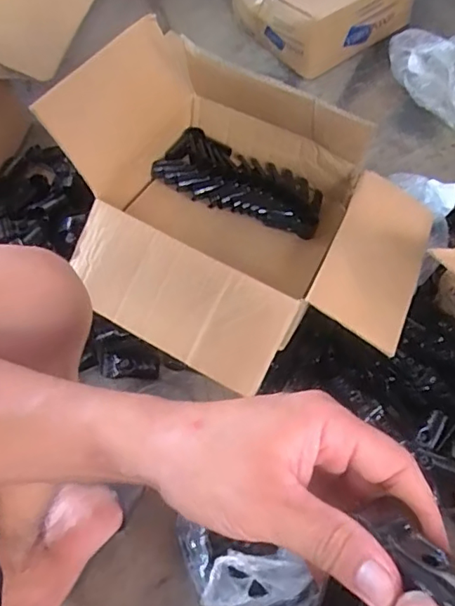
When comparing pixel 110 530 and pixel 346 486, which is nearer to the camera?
pixel 346 486

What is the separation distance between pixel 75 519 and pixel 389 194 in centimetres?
61.8

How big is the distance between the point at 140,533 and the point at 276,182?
0.548 metres

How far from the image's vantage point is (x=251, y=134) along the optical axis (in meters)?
0.865

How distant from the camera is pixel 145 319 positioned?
2.249ft

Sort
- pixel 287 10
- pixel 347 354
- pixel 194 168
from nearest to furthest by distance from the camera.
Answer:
pixel 347 354 < pixel 194 168 < pixel 287 10

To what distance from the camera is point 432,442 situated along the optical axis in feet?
2.303

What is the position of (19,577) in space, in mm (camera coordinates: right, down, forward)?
(-206, 271, 548)

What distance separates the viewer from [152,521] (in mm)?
700

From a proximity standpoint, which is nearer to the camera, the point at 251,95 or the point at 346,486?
the point at 346,486

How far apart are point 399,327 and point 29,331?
481mm

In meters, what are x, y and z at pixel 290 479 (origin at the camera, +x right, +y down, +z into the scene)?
(0.029, 0.082, 0.251)

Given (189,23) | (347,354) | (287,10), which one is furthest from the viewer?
(189,23)

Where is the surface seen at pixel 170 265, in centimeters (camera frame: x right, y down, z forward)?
(-7.3, -4.9, 67.1)

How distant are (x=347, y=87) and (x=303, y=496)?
105.1cm

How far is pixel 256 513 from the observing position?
0.240 metres

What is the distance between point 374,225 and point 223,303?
0.250 metres

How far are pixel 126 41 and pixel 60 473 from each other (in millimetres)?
625

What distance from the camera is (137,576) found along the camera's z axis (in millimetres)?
680

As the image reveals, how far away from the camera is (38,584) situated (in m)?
0.577

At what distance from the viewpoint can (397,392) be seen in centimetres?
74.6

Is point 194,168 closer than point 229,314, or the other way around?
point 229,314

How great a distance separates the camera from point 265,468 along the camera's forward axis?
248 millimetres
